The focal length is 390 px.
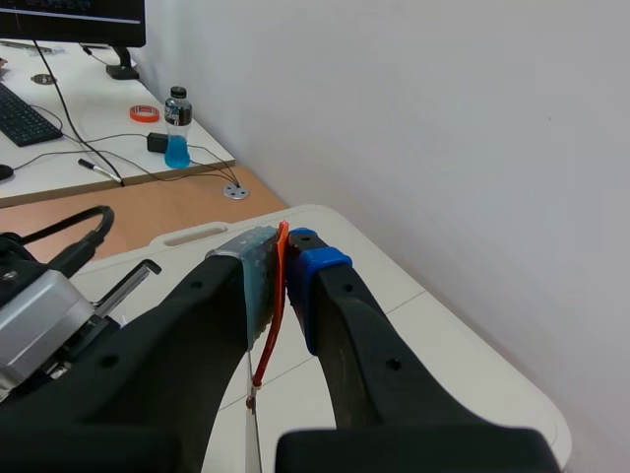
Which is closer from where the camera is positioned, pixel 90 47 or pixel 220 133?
pixel 220 133

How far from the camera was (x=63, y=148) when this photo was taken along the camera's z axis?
103.0 cm

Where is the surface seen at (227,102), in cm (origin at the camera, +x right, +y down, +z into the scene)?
(-28.3, -39.9, 117.1)

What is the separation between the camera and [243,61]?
104.9 centimetres

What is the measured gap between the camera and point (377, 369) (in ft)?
0.209

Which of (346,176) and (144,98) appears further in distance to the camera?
(144,98)

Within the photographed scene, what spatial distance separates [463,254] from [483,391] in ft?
0.867

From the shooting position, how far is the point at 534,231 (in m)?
0.606

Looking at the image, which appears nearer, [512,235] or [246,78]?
[512,235]

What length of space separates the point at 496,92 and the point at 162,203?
789 mm

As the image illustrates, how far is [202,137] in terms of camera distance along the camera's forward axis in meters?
1.256

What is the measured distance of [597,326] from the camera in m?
0.570

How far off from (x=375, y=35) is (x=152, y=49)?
1107mm

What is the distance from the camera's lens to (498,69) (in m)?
0.578

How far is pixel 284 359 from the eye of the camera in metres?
0.488

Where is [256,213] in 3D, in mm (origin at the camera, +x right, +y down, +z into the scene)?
(-173, -56, 1038)

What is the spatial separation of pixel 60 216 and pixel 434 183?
31.92 inches

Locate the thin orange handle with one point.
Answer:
(278, 307)
